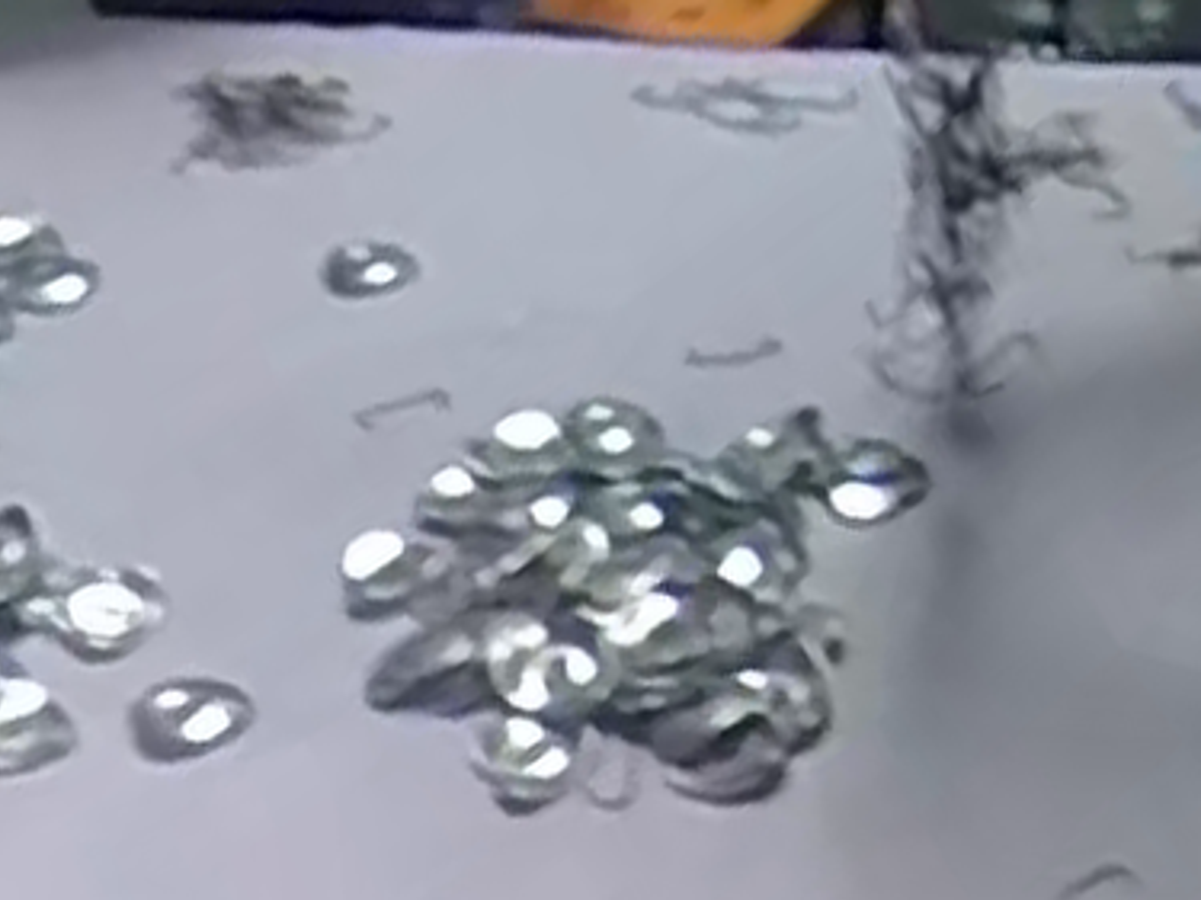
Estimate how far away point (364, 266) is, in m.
0.944
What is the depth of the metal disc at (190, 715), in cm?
74.7
